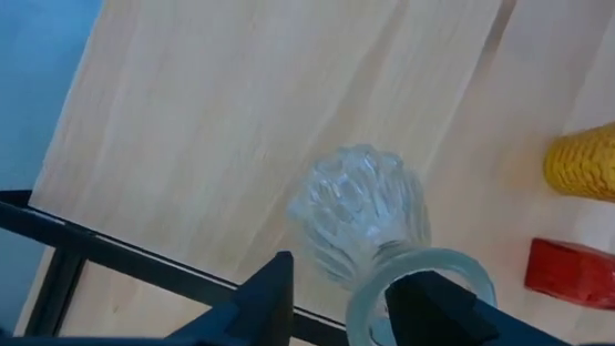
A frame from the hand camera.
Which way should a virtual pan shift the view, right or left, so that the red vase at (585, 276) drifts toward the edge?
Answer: left
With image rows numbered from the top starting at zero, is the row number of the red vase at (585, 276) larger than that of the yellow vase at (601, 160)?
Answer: yes
